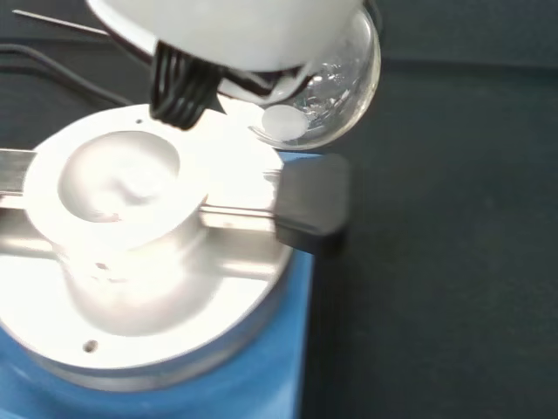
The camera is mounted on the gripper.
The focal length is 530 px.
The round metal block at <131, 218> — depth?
From where the picture was taken, the round metal block at <131, 218> is about 207 mm away.
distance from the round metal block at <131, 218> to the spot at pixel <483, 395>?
Measured point to point, the round metal block at <131, 218> and the spot at pixel <483, 395> are 202 mm apart.
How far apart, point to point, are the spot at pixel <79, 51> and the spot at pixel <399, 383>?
The spot at pixel <399, 383> lies at a distance from the spot at pixel <79, 51> of about 360 mm.
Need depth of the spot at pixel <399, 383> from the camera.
Along the camera's viewing axis, the spot at pixel <399, 383> is 285 mm out.
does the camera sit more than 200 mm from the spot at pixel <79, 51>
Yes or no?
yes
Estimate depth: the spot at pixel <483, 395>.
The camera depth at the spot at pixel <483, 395> is 281 mm.
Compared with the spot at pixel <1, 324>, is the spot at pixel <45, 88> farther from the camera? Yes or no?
yes
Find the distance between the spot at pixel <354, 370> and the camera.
The estimated depth of the spot at pixel <354, 370> from the camera is 289 mm.
